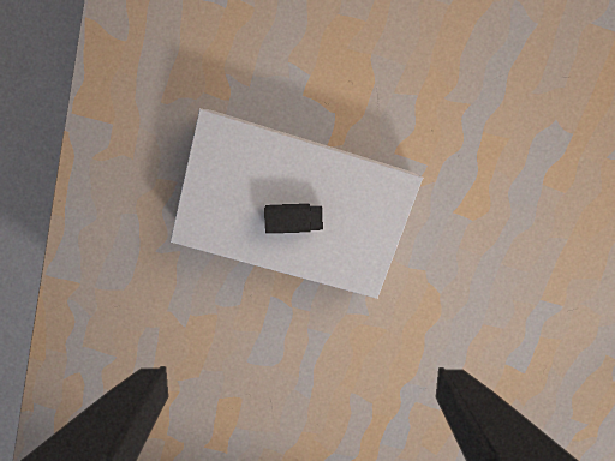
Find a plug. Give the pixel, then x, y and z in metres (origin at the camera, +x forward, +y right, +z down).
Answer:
(292, 219), at (0.349, -0.013, -0.010)

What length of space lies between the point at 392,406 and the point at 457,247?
205 mm

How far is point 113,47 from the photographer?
366mm

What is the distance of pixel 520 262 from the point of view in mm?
430

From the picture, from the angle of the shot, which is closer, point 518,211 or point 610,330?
point 518,211

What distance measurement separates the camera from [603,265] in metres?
0.433

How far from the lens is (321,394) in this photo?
1.542 feet

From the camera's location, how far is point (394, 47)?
37.1 centimetres

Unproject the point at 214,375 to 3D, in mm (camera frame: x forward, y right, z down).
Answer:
(460, -106, 165)

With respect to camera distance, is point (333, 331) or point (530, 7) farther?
point (333, 331)

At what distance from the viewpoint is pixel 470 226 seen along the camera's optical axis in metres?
0.418

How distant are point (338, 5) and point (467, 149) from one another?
0.182 m

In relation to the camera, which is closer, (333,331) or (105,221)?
(105,221)

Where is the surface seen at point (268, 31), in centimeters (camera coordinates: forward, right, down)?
(36.5, -3.5, -18.0)

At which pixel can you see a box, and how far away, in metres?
(292, 174), 0.358 metres

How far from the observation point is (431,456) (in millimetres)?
497

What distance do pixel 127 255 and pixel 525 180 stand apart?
41.4 cm

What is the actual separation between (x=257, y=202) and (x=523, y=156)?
266mm

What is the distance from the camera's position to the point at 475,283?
0.436 metres
